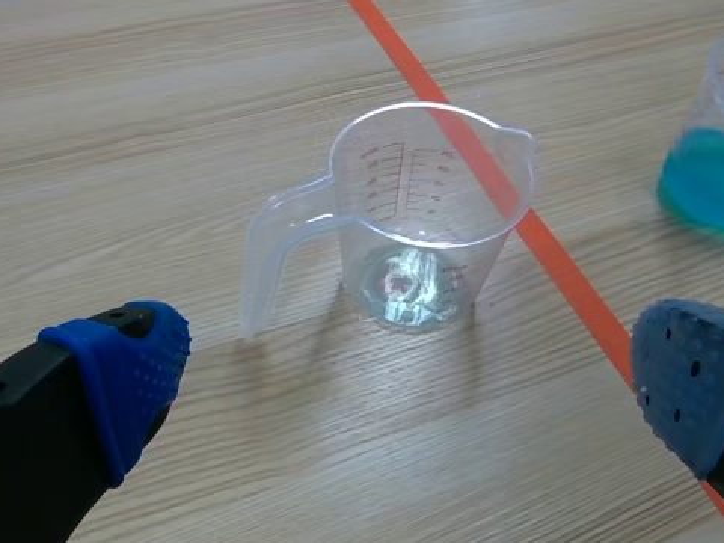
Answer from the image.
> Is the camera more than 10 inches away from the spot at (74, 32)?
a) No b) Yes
b
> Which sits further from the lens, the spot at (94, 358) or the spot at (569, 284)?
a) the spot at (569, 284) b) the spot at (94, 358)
a
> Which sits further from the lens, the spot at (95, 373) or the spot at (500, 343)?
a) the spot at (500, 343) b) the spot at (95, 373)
a
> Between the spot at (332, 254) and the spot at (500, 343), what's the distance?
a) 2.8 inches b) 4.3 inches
b
